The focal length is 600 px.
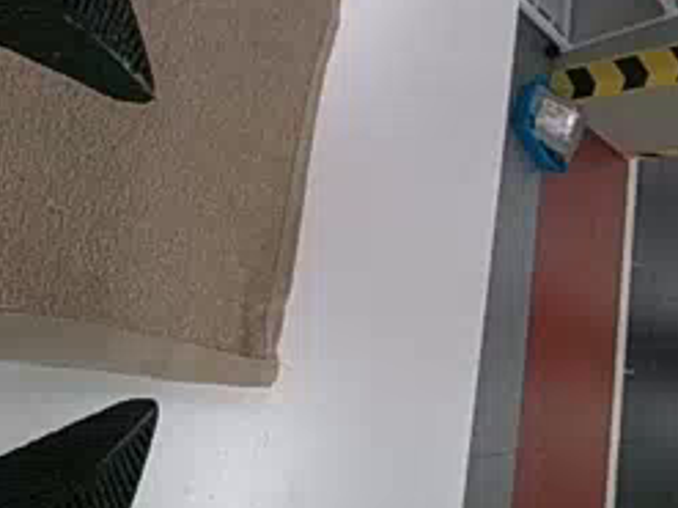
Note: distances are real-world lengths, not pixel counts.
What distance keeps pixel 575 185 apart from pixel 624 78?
0.483 metres

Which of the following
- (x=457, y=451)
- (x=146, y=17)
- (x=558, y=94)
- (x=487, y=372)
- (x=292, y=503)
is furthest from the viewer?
(x=558, y=94)

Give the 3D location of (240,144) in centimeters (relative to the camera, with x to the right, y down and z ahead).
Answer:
(-4.8, -5.4, 29.9)

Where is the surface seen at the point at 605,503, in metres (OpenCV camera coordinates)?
(1.158, 1.088, 2.497)

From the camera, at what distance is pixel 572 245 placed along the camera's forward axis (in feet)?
7.563

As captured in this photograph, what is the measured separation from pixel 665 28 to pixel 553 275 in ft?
3.057

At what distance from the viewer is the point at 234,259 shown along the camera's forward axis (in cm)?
29.5

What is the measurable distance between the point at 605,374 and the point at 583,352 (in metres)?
0.248

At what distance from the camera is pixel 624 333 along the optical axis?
267.4 cm

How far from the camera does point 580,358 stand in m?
2.345

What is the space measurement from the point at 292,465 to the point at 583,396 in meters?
2.338

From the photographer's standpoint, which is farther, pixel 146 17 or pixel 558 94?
pixel 558 94

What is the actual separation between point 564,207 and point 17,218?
7.434ft

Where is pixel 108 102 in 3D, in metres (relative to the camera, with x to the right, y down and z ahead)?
(-0.095, -0.063, 0.256)

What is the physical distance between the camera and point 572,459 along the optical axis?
7.526 ft

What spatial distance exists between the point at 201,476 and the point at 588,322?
7.860 ft

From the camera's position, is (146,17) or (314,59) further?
(314,59)

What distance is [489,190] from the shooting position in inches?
17.52

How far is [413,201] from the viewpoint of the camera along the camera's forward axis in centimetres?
39.0

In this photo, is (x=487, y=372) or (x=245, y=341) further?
(x=487, y=372)

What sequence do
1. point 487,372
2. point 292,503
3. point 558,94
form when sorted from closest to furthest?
1. point 292,503
2. point 487,372
3. point 558,94

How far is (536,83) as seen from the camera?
199.9 centimetres

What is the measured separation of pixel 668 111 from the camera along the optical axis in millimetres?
2132
